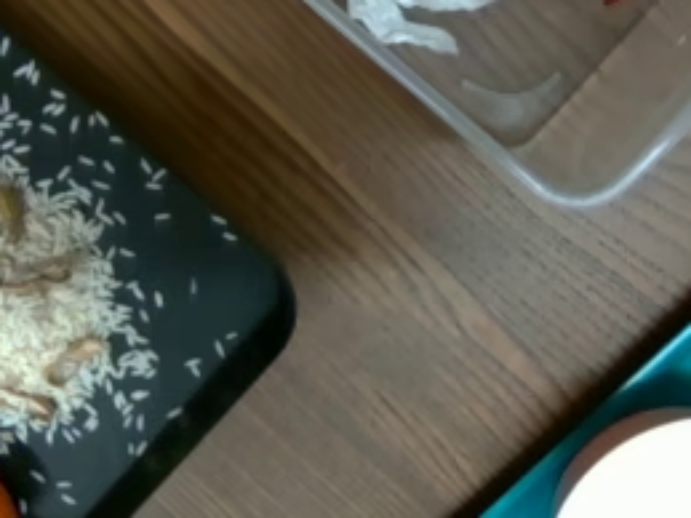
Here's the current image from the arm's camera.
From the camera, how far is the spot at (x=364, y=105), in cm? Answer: 33.4 centimeters.
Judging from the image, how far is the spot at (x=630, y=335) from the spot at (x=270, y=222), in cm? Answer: 15.2 centimeters.
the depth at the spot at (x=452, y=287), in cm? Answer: 34.5 centimeters.
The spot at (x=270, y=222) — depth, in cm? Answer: 34.2 centimeters.
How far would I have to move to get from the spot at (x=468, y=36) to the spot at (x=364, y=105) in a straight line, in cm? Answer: 4.7 centimeters.
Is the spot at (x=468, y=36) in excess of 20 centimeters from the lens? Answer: Yes.
